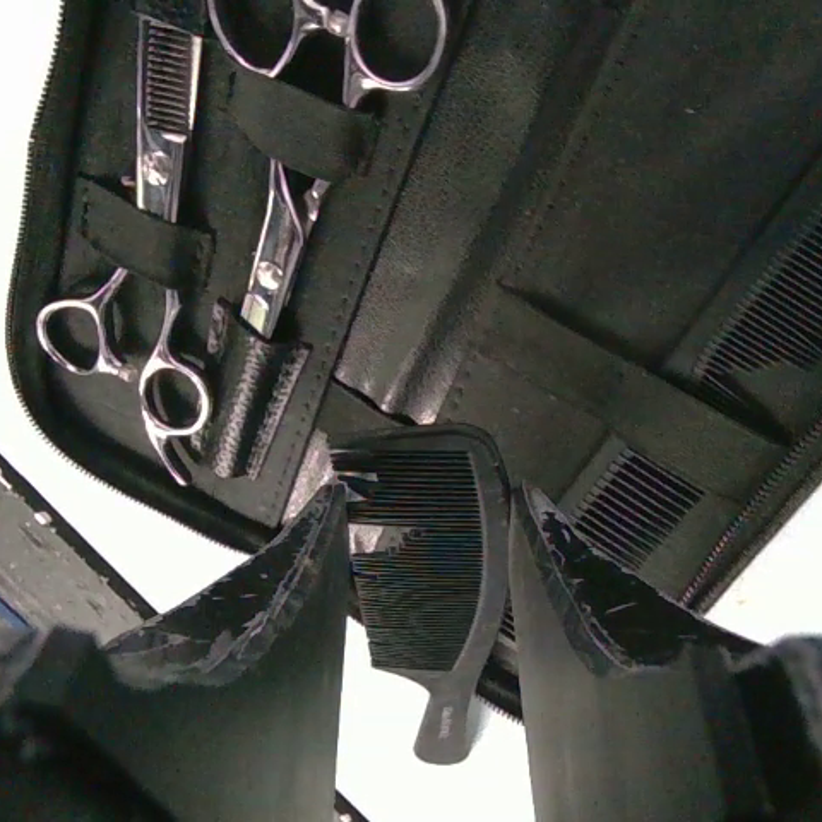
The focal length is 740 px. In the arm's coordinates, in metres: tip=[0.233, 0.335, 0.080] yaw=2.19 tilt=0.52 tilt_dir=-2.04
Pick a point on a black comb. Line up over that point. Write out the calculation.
Black comb: at (422, 475)
Going straight down, the gripper lands at: (433, 498)
Error right in the image ≈ 0.000 m
Error up in the image ≈ 0.010 m
Image right, in the arm's axes = (cos(yaw), sin(yaw)) = (cos(2.19), sin(2.19)) = (-0.580, 0.814)
Image up, in the arm's axes = (-sin(yaw), cos(yaw)) = (-0.814, -0.580)
Move = error right × image right + error up × image up = 0.000 × (-0.580, 0.814) + 0.010 × (-0.814, -0.580) = (-0.008, -0.006) m
Goal = tip + move = (0.233, 0.335) + (-0.008, -0.006) = (0.225, 0.329) m
Length of the move = √((-0.008)² + (-0.006)²) = 0.010 m
Lined up to begin with (within 0.02 m)? 0.010 < 0.02, so yes
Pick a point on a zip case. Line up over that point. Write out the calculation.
Zip case: at (658, 232)
Going straight down, the gripper lands at: (433, 498)
Error right in the image ≈ 0.039 m
Error up in the image ≈ 0.046 m
Image right, in the arm's axes = (cos(yaw), sin(yaw)) = (cos(2.19), sin(2.19)) = (-0.580, 0.814)
Image up, in the arm's axes = (-sin(yaw), cos(yaw)) = (-0.814, -0.580)
Move = error right × image right + error up × image up = 0.039 × (-0.580, 0.814) + 0.046 × (-0.814, -0.580) = (-0.060, 0.005) m
Goal = tip + move = (0.233, 0.335) + (-0.060, 0.005) = (0.173, 0.340) m
Length of the move = √((-0.060)² + 0.005²) = 0.060 m
Lined up to begin with (within 0.02 m)? 0.060 ≥ 0.02, so no
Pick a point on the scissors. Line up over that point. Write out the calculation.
Scissors: at (291, 214)
Going straight down, the gripper lands at: (433, 498)
Error right in the image ≈ -0.050 m
Error up in the image ≈ 0.047 m
Image right, in the arm's axes = (cos(yaw), sin(yaw)) = (cos(2.19), sin(2.19)) = (-0.580, 0.814)
Image up, in the arm's axes = (-sin(yaw), cos(yaw)) = (-0.814, -0.580)
Move = error right × image right + error up × image up = -0.050 × (-0.580, 0.814) + 0.047 × (-0.814, -0.580) = (-0.009, -0.068) m
Goal = tip + move = (0.233, 0.335) + (-0.009, -0.068) = (0.224, 0.267) m
Length of the move = √((-0.009)² + (-0.068)²) = 0.069 m
Lined up to begin with (within 0.02 m)? 0.069 ≥ 0.02, so no
